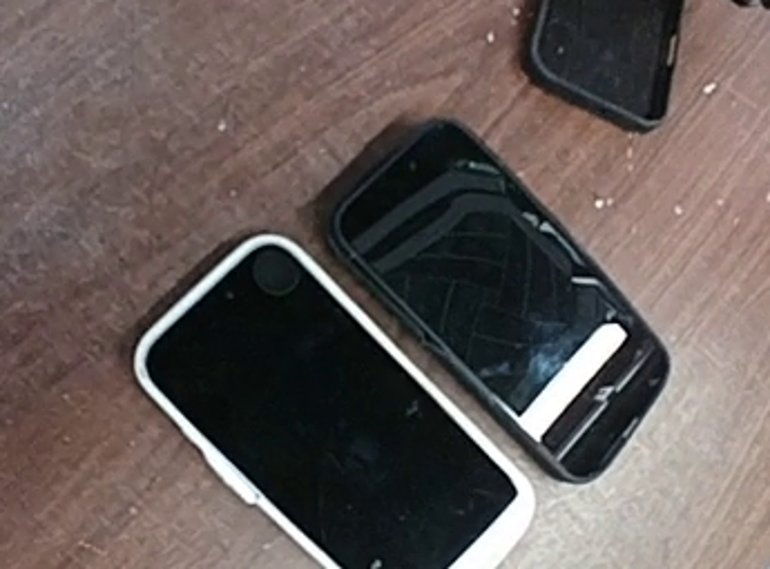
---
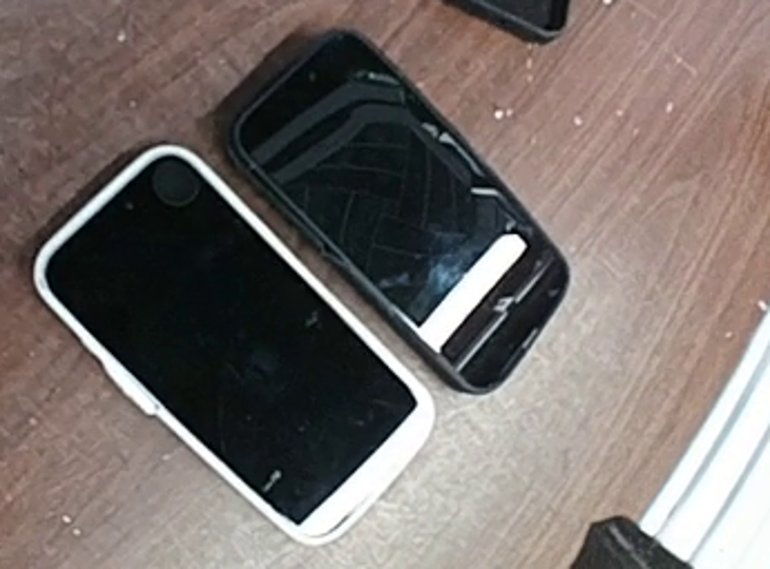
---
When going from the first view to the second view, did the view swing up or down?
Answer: down
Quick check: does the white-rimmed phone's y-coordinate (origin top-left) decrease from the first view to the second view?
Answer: yes
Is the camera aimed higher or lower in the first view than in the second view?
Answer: higher
